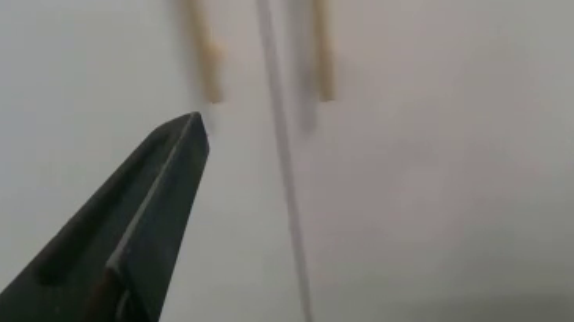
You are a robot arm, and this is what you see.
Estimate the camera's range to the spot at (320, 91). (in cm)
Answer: 35.3 centimetres
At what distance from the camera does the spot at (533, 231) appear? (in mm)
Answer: 432 millimetres
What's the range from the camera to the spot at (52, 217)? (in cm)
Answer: 47.4 centimetres
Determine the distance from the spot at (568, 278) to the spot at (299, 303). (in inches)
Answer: 10.6 inches
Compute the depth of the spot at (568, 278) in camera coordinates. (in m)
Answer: 0.466 metres
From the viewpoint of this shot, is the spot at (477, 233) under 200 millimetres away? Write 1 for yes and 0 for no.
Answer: 0
